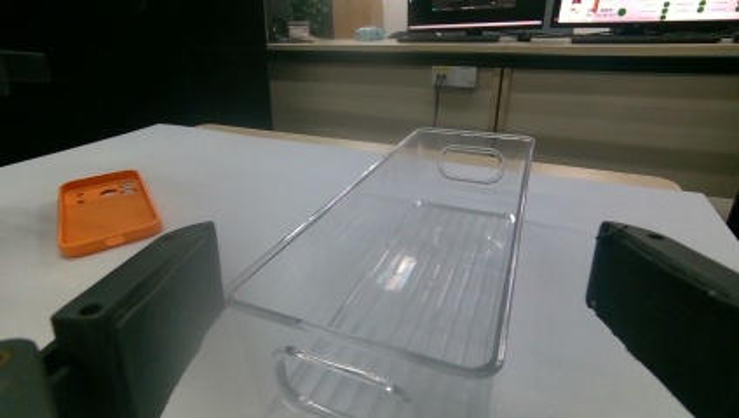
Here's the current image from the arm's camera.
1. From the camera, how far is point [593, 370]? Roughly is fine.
~0.19 m
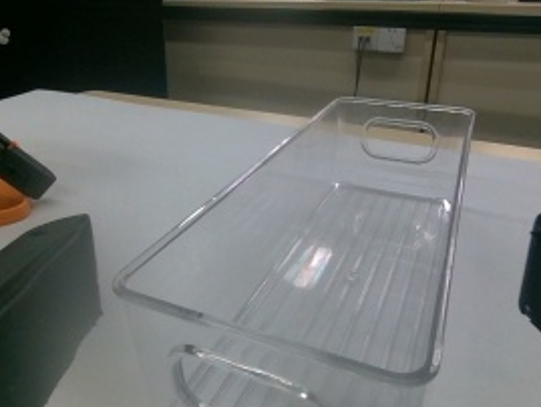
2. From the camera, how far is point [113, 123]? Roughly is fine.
~0.52 m
